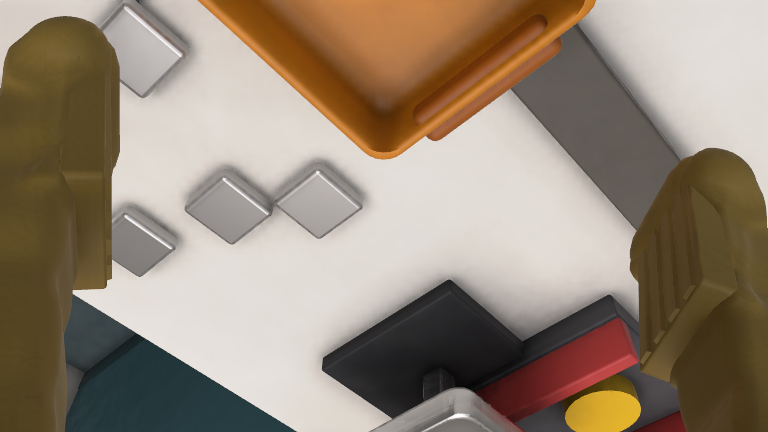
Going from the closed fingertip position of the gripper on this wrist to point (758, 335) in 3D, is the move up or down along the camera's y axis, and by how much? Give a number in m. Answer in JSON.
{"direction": "down", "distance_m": 0.029}

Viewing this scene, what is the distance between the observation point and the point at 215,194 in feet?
1.244

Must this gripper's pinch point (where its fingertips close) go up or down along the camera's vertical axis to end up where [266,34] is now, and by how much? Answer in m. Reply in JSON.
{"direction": "up", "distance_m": 0.051}

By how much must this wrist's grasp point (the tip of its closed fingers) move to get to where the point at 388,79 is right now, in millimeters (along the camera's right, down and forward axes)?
(-1, -42, 146)

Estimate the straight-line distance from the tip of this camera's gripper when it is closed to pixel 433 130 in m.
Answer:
0.131

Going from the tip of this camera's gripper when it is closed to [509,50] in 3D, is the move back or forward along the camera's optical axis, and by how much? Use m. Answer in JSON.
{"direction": "forward", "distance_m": 0.109}

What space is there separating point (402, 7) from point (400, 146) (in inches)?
2.03

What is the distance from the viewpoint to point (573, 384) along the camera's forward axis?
41.5 centimetres

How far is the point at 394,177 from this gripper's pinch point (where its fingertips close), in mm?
248

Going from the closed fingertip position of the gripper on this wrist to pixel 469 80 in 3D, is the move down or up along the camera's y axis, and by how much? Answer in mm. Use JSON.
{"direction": "up", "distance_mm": 35}

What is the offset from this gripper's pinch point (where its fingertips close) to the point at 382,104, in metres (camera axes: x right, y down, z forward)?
(-0.003, -0.033, 0.152)

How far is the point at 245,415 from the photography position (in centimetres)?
112.4

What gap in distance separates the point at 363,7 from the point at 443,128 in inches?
2.12

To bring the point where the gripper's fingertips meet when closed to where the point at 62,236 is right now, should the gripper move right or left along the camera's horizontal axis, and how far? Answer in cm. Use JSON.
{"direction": "left", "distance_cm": 4.2}

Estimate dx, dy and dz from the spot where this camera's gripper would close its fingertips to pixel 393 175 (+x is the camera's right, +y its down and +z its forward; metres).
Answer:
(0.002, -0.009, 0.247)

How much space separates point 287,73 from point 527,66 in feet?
0.274

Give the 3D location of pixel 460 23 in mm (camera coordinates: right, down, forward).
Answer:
(29, -72, 267)

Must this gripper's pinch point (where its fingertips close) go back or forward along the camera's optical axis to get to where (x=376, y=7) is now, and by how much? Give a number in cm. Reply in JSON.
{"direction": "forward", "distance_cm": 12.8}

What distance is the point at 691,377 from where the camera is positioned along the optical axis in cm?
10.7

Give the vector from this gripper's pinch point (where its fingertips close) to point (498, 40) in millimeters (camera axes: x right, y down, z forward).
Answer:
(39, -51, 124)
